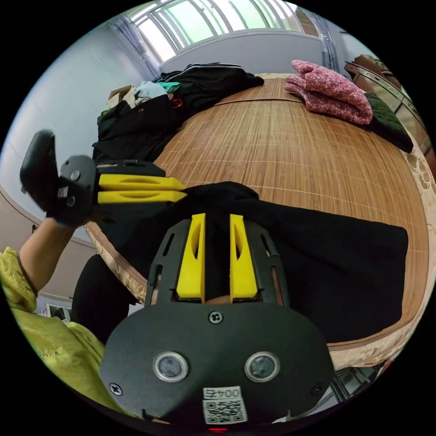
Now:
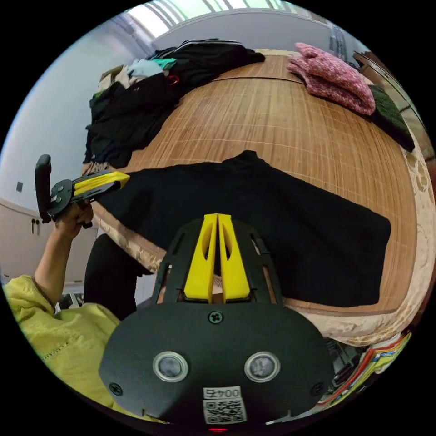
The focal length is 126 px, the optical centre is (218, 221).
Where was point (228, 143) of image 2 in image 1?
[228, 164]
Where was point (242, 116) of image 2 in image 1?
[242, 136]
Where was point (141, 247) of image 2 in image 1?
[131, 275]
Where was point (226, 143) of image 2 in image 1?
[226, 164]
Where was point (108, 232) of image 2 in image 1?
[101, 253]
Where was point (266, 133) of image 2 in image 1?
[268, 151]
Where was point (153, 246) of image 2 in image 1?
[142, 277]
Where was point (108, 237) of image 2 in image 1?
[101, 258]
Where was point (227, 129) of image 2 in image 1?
[228, 150]
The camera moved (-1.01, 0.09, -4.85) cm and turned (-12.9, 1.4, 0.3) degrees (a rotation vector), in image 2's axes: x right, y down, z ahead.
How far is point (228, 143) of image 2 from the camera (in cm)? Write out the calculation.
In image 1: (228, 164)
Lens distortion: too large to triangulate
Depth by eye ≈ 35.9 cm
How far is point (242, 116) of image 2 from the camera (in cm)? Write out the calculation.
In image 1: (242, 136)
Lens distortion: too large to triangulate
Depth by eye ≈ 36.4 cm
